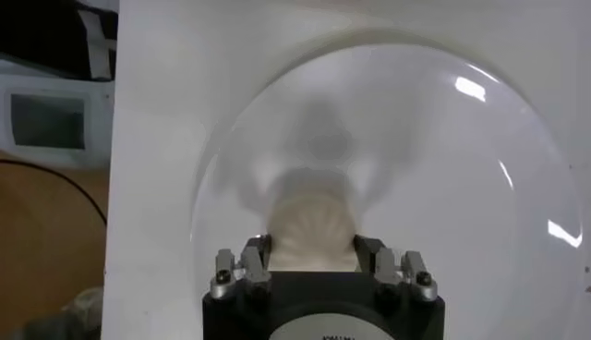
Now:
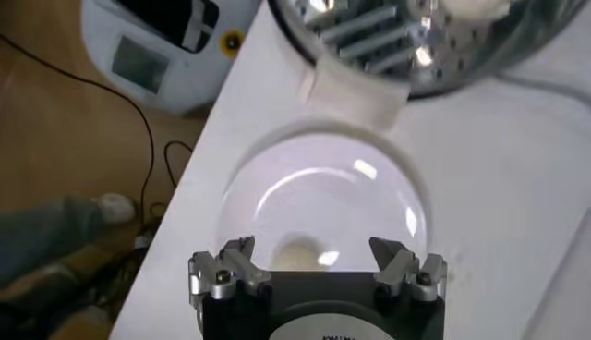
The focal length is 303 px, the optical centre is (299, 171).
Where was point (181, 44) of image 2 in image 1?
[90, 76]
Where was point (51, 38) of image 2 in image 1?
out of view
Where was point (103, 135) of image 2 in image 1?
[49, 226]
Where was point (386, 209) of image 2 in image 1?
[476, 149]
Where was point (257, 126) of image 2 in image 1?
[203, 97]
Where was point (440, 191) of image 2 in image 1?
[547, 87]
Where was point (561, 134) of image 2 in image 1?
out of view
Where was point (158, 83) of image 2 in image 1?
[82, 135]
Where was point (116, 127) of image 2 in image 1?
[62, 211]
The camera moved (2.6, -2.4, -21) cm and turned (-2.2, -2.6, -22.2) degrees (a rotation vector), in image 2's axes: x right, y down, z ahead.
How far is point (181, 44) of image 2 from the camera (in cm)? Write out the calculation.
In image 1: (90, 76)
Lens distortion: small
With the camera's turn undone = (90, 76) rotated by (2.2, 2.6, 22.2) degrees = (158, -3)
Disparity in y = -3 - 44 = -47 px
Pixels from centre = -3 - 171 = -174 px
Depth = (focal length * move down - pixels from centre * move ahead) / disparity = (303 * (-2.4) - (-174) * (-21)) / (-47) = (-727.2 - 3654) / (-47) = -4381.2 / (-47) = 93.2 cm
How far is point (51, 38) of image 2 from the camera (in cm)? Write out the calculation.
In image 1: out of view, so can't triangulate
Depth ~ 119.6 cm
